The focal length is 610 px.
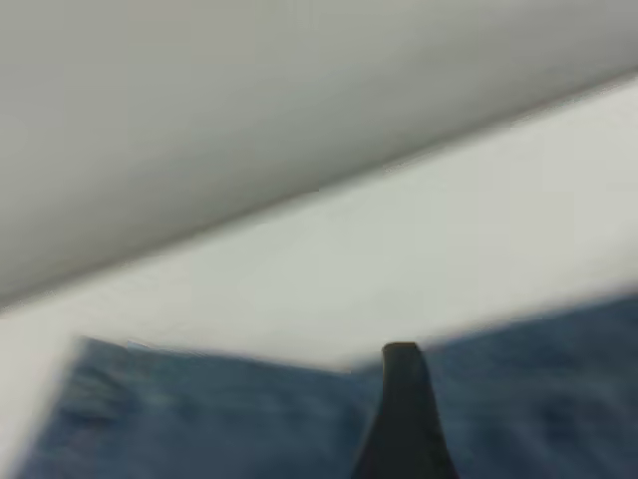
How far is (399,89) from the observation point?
34.4 cm

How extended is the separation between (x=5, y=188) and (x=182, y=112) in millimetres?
119

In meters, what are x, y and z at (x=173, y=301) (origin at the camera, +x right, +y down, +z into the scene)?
(-0.070, 0.026, 0.282)

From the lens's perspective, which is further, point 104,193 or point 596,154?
point 104,193

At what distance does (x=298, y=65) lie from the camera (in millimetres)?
325

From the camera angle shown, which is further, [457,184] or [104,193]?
[104,193]

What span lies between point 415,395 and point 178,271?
0.198 meters

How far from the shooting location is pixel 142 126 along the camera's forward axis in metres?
0.343

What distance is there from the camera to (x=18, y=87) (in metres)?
0.318

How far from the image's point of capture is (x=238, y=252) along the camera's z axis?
11.00 inches

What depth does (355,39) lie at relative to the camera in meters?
0.317

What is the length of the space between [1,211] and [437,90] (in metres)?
0.271

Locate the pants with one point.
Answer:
(199, 418)

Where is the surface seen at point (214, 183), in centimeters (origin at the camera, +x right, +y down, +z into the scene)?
(-6.9, -3.9, 38.1)

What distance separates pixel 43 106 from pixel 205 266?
135 millimetres

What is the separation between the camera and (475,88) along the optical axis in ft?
1.149

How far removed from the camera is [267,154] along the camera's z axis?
368 mm
